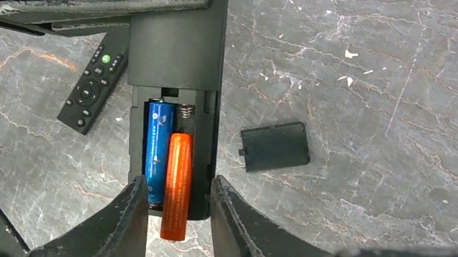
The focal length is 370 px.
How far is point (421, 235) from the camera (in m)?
0.287
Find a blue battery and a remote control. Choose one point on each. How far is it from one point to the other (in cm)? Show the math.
Blue battery: at (161, 116), depth: about 14.7 cm
Remote control: at (106, 67), depth: about 37.7 cm
Difference across the image: about 9.6 cm
Depth difference = 37.7 - 14.7 = 23.0 cm
Total distance = sqrt(difference across the image^2 + depth difference^2) = sqrt(9.6^2 + 23.0^2) = 24.9 cm
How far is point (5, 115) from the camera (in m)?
0.415
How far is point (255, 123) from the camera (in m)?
0.338
